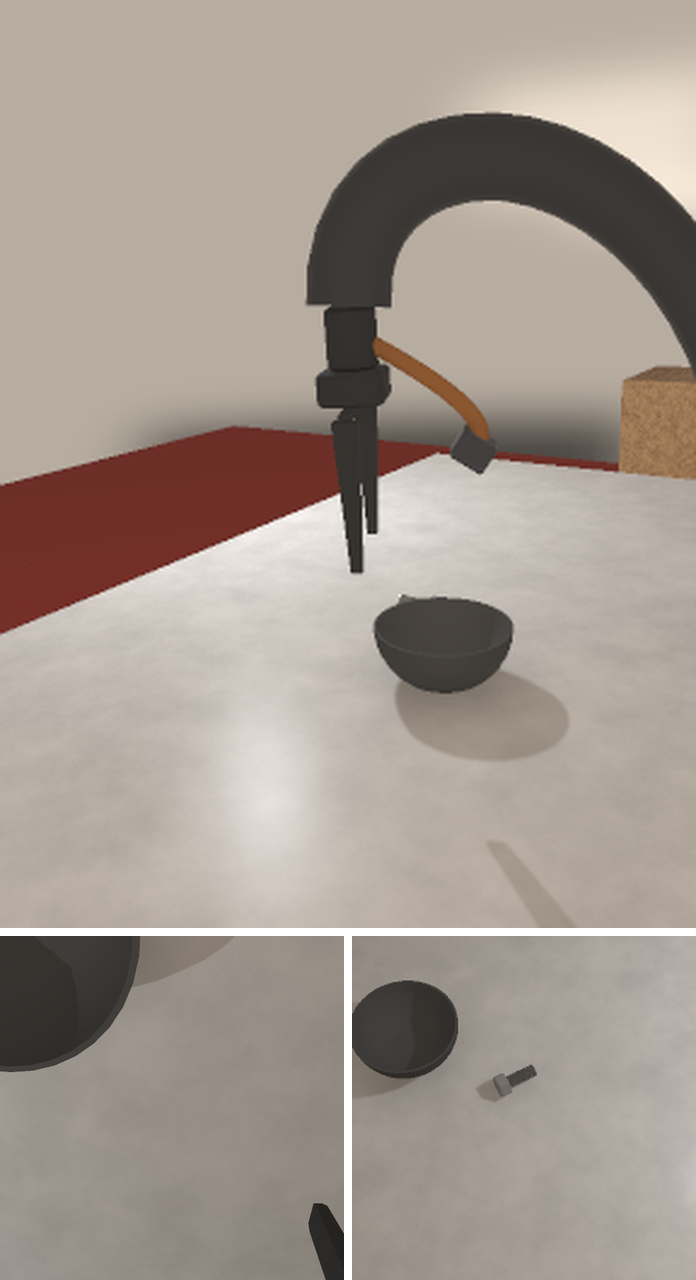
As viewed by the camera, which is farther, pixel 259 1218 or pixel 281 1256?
pixel 281 1256

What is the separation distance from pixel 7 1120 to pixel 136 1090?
91 mm

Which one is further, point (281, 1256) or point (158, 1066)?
point (281, 1256)

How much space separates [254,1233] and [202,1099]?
133mm

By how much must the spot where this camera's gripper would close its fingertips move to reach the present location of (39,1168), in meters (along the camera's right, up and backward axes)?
(-0.086, -0.016, -0.182)

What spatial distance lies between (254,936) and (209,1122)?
0.380 feet

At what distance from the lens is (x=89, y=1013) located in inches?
7.77

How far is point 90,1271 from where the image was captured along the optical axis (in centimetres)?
35.1

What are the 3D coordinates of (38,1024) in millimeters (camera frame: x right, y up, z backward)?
(-69, 43, -207)

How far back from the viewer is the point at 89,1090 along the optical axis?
25.5cm

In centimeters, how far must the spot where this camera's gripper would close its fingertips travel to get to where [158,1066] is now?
14.9

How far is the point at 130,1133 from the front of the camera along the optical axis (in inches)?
10.72

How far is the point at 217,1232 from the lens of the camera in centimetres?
32.3

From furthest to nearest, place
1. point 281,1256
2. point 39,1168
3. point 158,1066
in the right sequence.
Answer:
point 281,1256, point 39,1168, point 158,1066

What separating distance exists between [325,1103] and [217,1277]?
18.7cm

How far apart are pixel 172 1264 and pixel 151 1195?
0.08 meters

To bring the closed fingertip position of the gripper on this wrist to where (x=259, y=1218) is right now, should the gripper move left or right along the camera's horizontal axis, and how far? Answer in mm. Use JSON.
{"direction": "right", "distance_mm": 78}

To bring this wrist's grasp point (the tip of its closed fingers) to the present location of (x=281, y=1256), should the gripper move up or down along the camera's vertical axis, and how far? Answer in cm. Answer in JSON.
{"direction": "down", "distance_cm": 9.5}

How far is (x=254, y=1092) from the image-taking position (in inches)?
10.04

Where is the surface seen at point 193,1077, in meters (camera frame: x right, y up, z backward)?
(0.013, 0.019, -0.250)

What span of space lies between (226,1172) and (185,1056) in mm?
95

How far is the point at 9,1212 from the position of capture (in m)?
0.31

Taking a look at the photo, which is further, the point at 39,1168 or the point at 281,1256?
the point at 281,1256

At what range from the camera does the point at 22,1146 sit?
279mm

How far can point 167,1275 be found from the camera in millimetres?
353

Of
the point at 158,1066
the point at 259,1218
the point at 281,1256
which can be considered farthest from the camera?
the point at 281,1256

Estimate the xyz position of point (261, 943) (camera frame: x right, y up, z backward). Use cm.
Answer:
(4.6, 8.5, -20.8)
